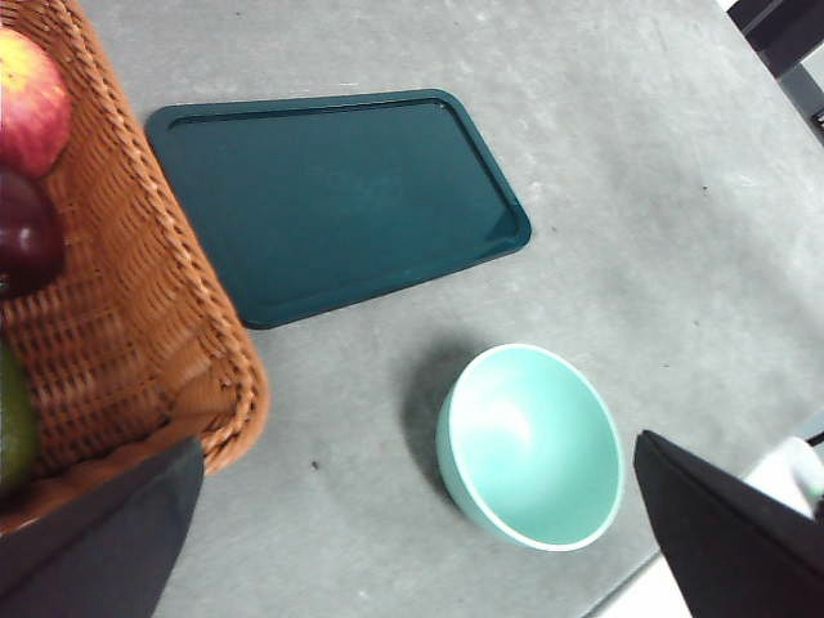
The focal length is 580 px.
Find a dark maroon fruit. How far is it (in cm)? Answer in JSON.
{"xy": [32, 245], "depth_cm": 26.3}
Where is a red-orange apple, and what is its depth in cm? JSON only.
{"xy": [35, 106], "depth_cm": 27.6}
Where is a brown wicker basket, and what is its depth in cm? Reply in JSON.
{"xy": [135, 350], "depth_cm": 30.6}
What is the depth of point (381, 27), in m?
0.53
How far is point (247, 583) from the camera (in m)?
0.29
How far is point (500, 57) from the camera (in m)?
0.59
